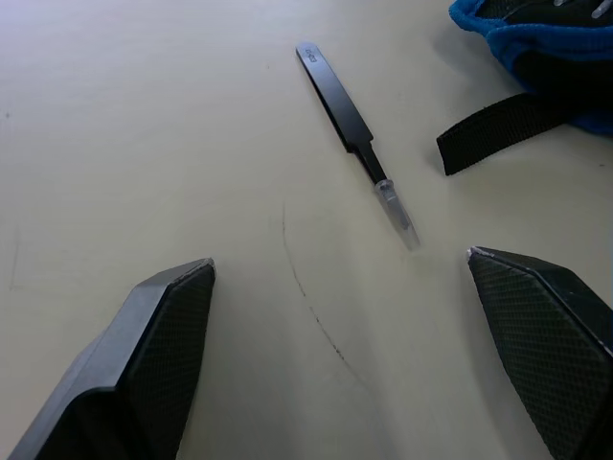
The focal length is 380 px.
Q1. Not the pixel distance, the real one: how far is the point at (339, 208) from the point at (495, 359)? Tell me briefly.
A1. 5.8 cm

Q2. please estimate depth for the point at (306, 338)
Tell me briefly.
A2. The camera is 9.6 cm from the point at (306, 338).

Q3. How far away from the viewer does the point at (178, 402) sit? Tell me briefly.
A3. Around 7.3 cm.

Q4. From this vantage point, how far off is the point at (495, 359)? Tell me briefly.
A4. About 8.9 cm from the camera.

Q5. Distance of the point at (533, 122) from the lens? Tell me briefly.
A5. I'd estimate 12.9 cm.

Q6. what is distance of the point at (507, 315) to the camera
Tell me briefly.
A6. Its depth is about 8.1 cm.

